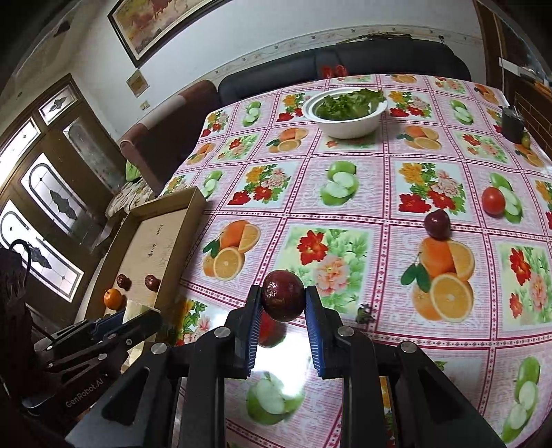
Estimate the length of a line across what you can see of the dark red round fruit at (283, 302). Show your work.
Actual span ≈ 2.8 cm
Opposite edges: (283, 270), (283, 322)
Apparent span = 322 - 270 = 52 px
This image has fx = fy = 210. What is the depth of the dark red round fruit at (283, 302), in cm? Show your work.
Depth = focal length * actual span / apparent span = 210 * 2.8 / 52 = 11.3 cm
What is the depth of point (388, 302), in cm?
16.2
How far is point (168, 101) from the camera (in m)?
1.184
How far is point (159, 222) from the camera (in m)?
0.363
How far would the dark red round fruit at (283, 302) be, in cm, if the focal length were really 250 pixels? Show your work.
Depth = focal length * actual span / apparent span = 250 * 2.8 / 52 = 13.5 cm
